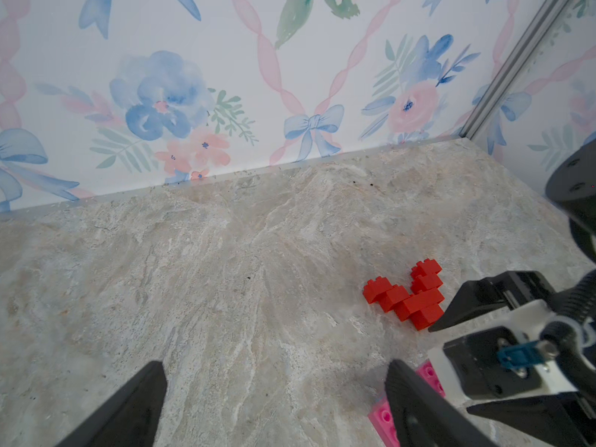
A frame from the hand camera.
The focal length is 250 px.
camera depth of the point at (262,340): 34.3 centimeters
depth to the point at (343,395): 31.9 centimeters
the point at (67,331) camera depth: 31.1 centimeters
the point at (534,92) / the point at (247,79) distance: 68.0 centimeters
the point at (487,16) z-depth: 55.9 centimeters
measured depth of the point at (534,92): 64.8 centimeters
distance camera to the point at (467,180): 62.9 centimeters
